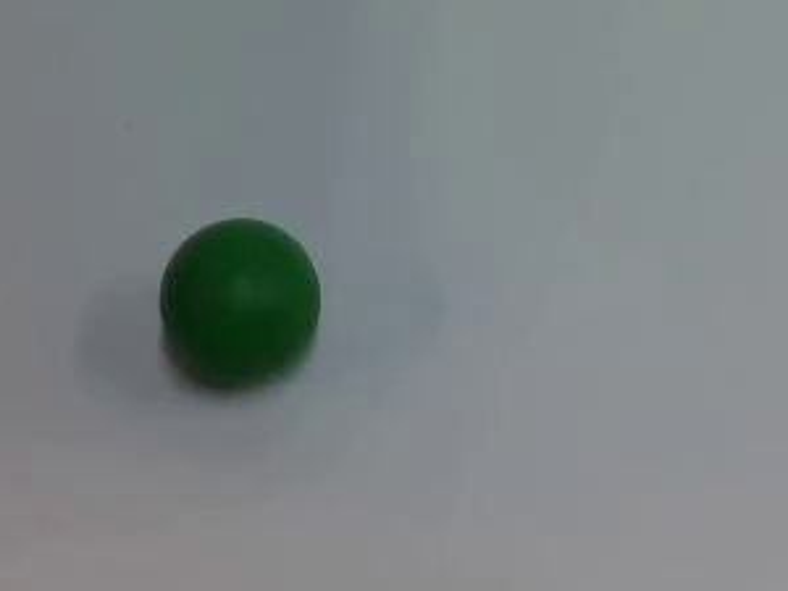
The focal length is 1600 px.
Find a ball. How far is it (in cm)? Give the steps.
Position in the image: (240, 303)
Opposite edges: (241, 219), (241, 390)
Size in pixels = 390 - 219 = 171 px
Physical size ~ 4.6 cm
Distance = focal length * physical size / size in pixels = 1600 * 4.6 / 171 = 43.0 cm
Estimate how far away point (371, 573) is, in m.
0.41
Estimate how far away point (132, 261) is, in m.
0.48
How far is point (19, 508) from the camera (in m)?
0.43
